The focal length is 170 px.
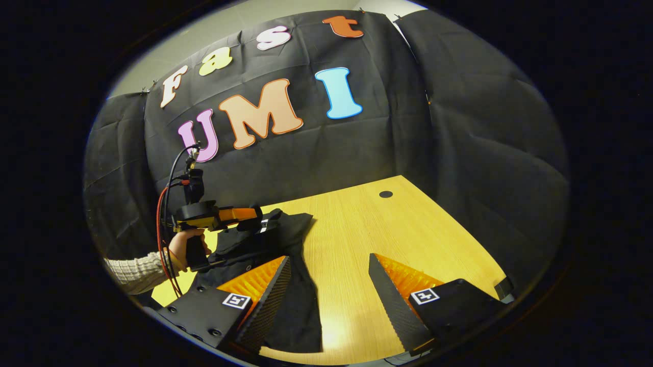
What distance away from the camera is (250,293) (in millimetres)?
81

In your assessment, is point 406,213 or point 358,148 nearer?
point 406,213

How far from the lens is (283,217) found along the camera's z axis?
0.563 m

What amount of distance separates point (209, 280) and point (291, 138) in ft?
2.268

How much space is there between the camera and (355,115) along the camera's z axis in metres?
0.657

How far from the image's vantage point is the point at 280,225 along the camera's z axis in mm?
522

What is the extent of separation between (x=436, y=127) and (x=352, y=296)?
37.13 inches

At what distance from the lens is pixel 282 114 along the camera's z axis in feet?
2.094

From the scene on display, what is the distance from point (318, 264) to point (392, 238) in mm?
191

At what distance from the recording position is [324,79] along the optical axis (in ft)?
1.872

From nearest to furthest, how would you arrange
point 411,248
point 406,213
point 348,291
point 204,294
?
point 204,294 → point 348,291 → point 411,248 → point 406,213

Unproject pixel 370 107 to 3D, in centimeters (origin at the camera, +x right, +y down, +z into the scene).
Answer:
(21.6, -47.1, 63.8)

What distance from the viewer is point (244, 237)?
489mm

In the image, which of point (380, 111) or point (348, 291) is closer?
point (348, 291)

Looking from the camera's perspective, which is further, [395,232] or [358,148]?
[358,148]

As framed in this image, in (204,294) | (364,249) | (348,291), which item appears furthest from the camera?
(364,249)

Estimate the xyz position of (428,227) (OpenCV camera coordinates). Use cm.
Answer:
(27.6, 8.4, 37.2)

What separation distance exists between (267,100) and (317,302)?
825mm

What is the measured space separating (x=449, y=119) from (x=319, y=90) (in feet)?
2.129

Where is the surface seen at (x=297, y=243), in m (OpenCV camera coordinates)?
(-0.070, 0.135, 0.438)

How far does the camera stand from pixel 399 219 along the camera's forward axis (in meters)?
0.435

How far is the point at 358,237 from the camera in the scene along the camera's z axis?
414 millimetres

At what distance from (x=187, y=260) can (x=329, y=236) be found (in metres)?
0.356
